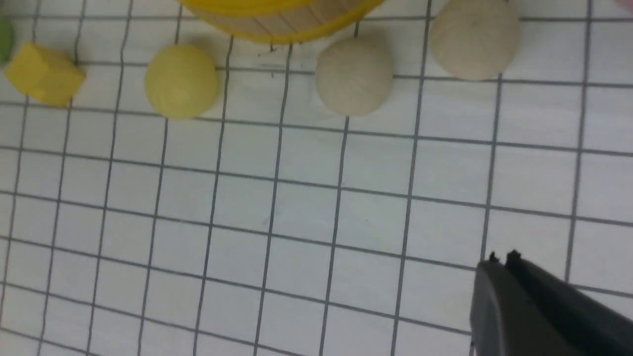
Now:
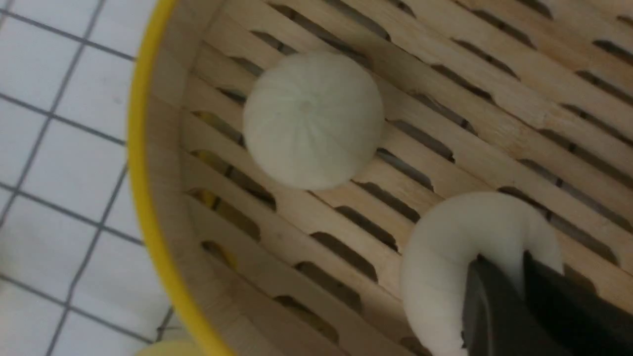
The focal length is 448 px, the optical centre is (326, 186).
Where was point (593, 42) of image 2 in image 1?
out of view
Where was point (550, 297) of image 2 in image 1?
on the gripper
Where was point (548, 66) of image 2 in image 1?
out of view
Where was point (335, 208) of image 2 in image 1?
out of view
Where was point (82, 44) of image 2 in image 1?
out of view
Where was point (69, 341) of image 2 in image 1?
[122, 88]
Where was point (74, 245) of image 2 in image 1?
[114, 35]
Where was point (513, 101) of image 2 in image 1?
out of view
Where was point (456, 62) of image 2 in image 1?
out of view
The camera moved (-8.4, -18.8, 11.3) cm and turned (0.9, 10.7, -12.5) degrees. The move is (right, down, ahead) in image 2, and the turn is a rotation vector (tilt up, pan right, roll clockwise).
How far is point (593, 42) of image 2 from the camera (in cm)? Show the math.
In image 1: out of view, so can't triangulate
Estimated depth ~ 17.9 cm
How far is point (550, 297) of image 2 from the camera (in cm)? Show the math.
In image 1: it moves with the camera, so can't triangulate
Estimated depth ~ 9.2 cm
